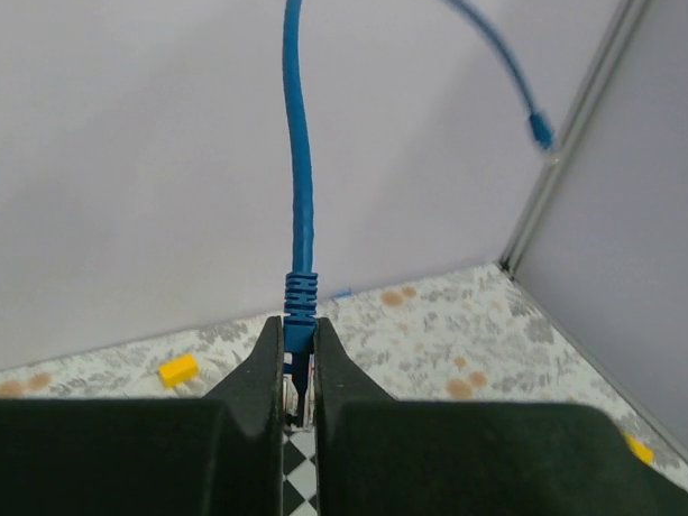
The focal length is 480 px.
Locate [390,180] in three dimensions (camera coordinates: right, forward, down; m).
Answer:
(0.068, 0.740, -0.118)

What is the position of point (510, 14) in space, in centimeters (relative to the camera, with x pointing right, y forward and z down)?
(21.6, 64.3, -31.9)

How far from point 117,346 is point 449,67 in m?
0.626

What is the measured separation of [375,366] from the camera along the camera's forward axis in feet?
2.483

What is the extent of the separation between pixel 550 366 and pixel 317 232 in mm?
441

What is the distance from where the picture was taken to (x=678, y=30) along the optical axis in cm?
68.2

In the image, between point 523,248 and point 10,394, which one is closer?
point 10,394

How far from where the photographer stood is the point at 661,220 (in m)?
0.748

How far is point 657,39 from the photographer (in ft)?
2.315

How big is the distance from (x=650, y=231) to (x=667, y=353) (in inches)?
7.59

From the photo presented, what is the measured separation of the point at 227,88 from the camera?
1.764ft

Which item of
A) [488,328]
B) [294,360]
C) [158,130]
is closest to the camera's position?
[294,360]

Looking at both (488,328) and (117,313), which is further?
(488,328)

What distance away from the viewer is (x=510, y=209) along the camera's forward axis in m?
0.920

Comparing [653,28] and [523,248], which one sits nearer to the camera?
[653,28]

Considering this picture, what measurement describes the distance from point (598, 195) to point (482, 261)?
25.0 centimetres

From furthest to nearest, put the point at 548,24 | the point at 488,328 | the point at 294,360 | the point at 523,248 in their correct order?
1. the point at 523,248
2. the point at 488,328
3. the point at 548,24
4. the point at 294,360

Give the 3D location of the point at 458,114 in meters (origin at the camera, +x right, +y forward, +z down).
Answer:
(0.165, 0.716, -0.209)

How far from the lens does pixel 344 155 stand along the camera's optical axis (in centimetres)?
67.1

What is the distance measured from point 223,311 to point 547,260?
0.614 metres

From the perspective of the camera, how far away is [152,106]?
511mm

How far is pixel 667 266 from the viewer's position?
754mm

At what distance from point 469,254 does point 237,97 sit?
0.583 meters
